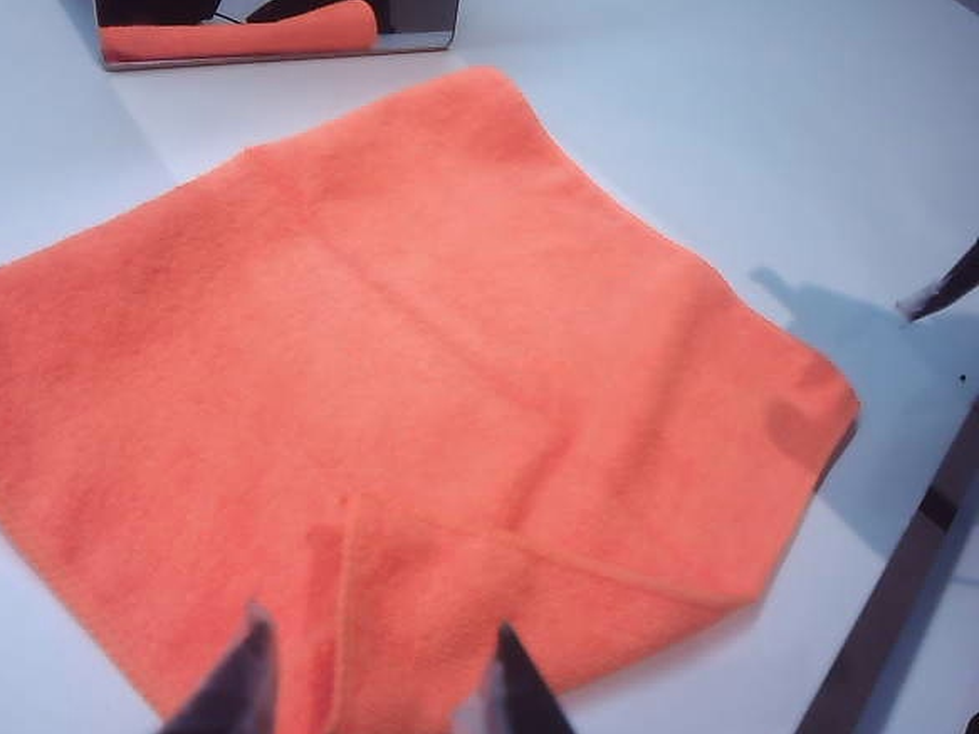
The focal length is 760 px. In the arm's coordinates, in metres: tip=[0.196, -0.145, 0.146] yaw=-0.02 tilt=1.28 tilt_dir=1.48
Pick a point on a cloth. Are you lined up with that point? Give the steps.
Cloth: at (393, 432)
Where the gripper would land if it went straight down: below the picture
Error right in the picture ≈ 0.018 m
Error up in the picture ≈ 0.124 m
Picture right, in the arm's axes = (cos(yaw), sin(yaw)) = (cos(-0.02), sin(-0.02)) = (1.000, -0.020)
Picture up, in the arm's axes = (-sin(yaw), cos(yaw)) = (0.020, 1.000)
Move = error right · picture right + error up · picture up = 0.018 · (1.000, -0.020) + 0.124 · (0.020, 1.000) = (0.020, 0.124) m
Goal = tip + move = (0.196, -0.145) + (0.020, 0.124) = (0.216, -0.021) m
Distance to move = √(0.020² + 0.124²) = 0.126 m
Lined up (within 0.02 m)? 0.126 ≥ 0.02, so no
